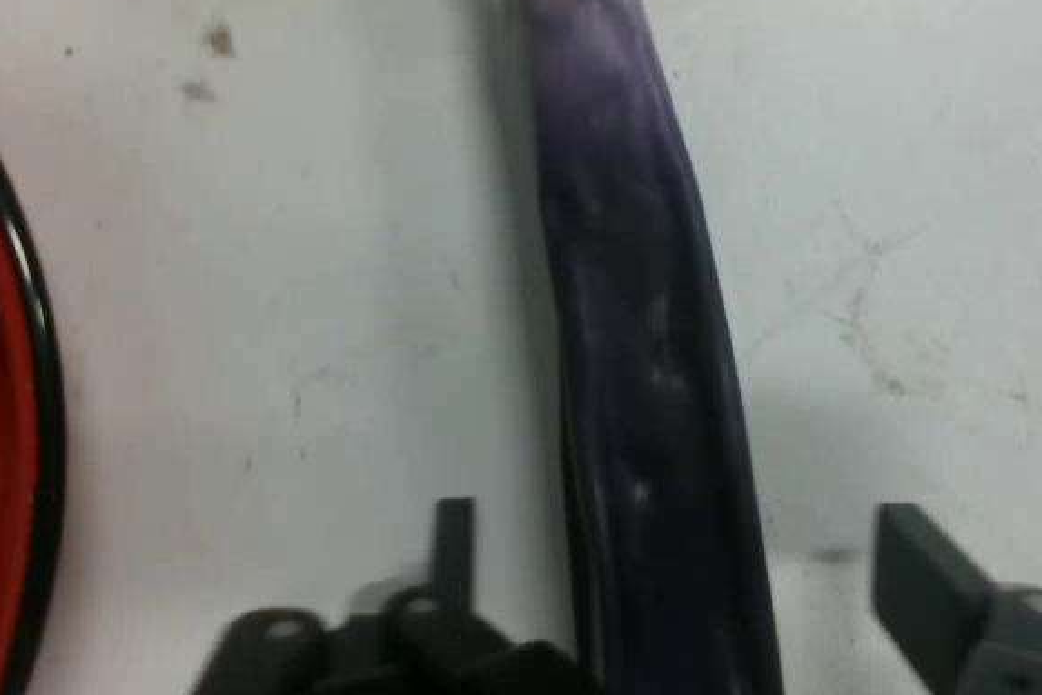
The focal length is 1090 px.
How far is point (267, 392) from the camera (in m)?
0.235
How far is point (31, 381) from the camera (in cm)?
20.1
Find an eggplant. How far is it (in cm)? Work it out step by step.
Location: (636, 331)
Edges: (560, 325), (720, 304)
Apparent size = √((720 - 560)² + (325 - 304)²) = 161 px
Physical size ≈ 3.1 cm
Distance from the camera = focal length × physical size / apparent size = 1090 × 3.1 / 161 = 21.0 cm
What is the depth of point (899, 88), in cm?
22.6
